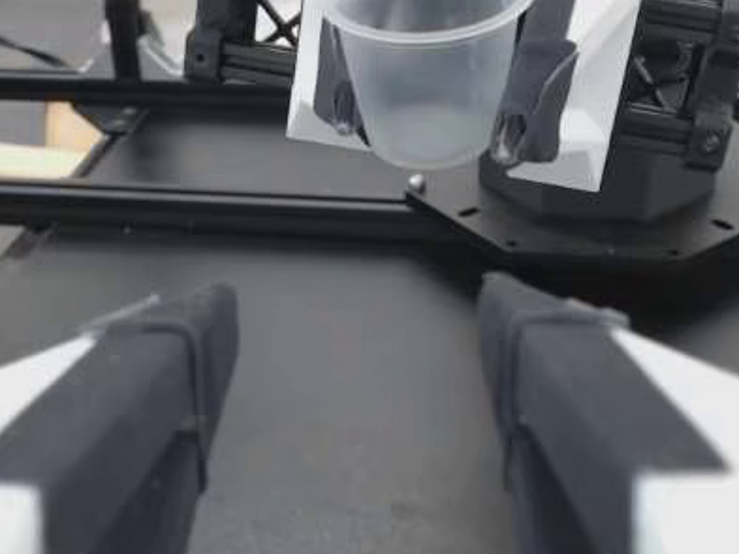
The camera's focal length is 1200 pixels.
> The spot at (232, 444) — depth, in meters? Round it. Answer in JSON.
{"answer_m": 0.50}
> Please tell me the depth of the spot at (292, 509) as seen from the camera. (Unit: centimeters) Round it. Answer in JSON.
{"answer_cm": 47}
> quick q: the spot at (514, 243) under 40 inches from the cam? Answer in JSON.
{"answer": true}
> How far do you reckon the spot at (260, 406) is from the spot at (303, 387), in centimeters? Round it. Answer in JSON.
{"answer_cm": 2}
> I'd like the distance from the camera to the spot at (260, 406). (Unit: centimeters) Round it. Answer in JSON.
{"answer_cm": 53}
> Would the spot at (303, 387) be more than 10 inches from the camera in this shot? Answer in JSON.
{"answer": true}
